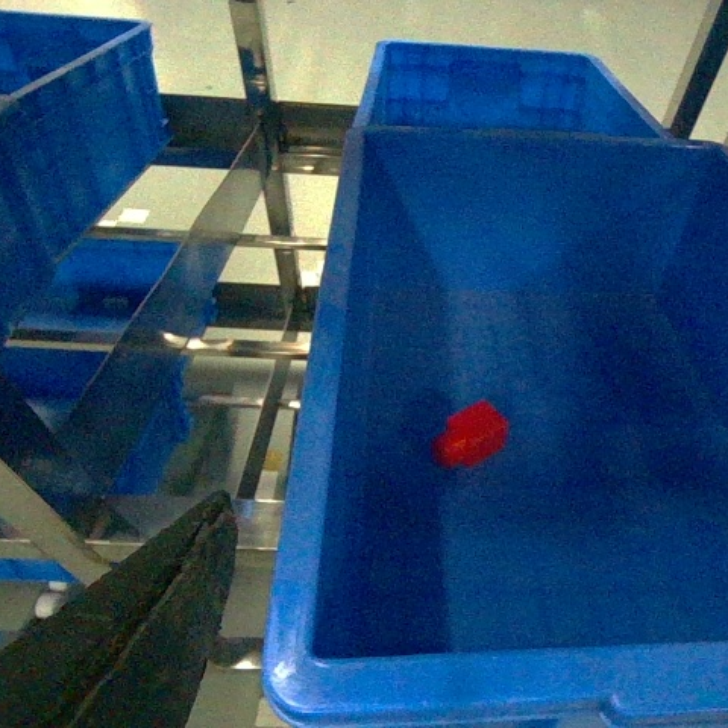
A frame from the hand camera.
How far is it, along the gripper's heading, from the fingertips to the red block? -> 304mm
